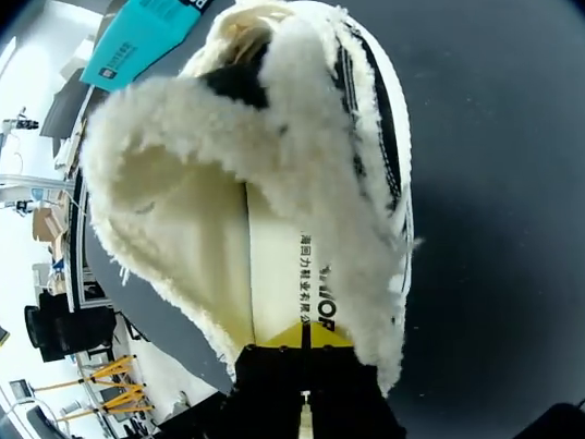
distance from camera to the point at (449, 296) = 0.095 metres
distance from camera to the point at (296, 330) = 0.091 metres
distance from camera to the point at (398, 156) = 0.115 metres
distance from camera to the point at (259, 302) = 0.110 metres
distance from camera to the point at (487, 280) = 0.086 metres
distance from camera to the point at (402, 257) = 0.110 metres
